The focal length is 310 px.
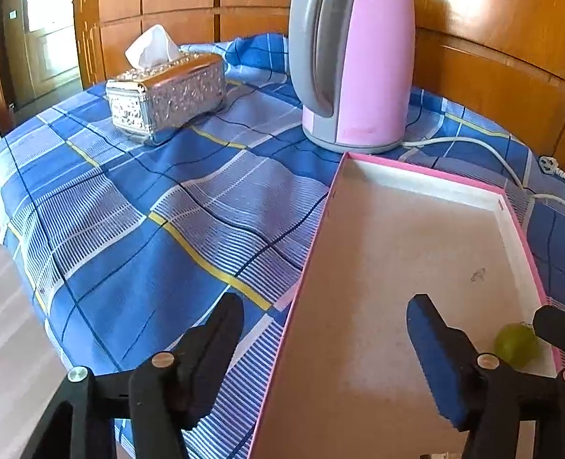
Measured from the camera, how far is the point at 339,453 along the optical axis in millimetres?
136

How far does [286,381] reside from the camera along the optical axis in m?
0.17

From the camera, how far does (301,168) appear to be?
0.34 metres

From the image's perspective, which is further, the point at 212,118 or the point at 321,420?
the point at 212,118

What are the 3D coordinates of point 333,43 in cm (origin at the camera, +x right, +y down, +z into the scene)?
(4.8, -19.5, 28.0)

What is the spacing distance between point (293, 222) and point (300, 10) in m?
0.20

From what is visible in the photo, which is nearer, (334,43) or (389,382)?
(389,382)

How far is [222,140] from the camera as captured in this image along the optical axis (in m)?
0.40

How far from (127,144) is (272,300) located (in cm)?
34.5

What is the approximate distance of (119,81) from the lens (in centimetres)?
36.3

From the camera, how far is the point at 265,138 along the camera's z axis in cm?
39.3

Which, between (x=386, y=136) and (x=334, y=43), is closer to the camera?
(x=334, y=43)

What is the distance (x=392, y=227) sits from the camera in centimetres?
26.8

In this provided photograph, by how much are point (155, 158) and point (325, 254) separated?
26.7 centimetres

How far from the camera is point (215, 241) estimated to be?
0.862 feet

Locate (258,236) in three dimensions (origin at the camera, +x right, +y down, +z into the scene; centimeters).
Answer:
(-2.0, 0.6, 25.4)

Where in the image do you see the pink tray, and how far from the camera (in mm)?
[428, 267], 234 mm

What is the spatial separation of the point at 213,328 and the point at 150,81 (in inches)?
14.73
